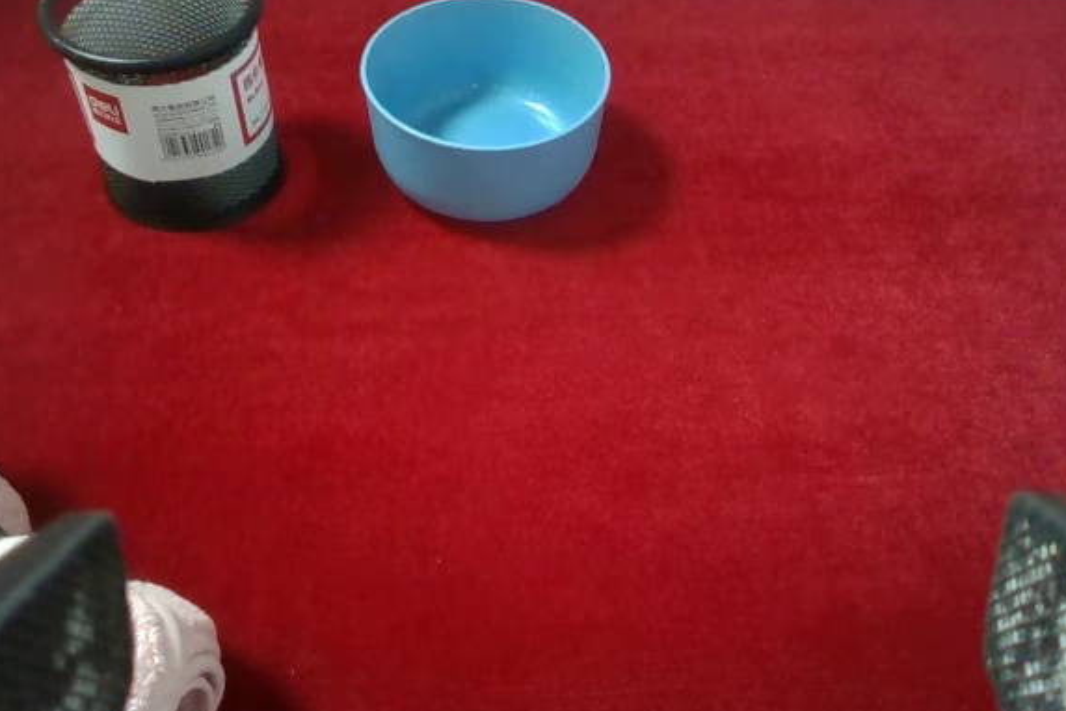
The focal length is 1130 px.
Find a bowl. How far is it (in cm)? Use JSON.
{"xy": [486, 105], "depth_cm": 58.1}
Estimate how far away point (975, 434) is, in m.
0.464
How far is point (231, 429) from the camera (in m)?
0.450
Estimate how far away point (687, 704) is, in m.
0.385
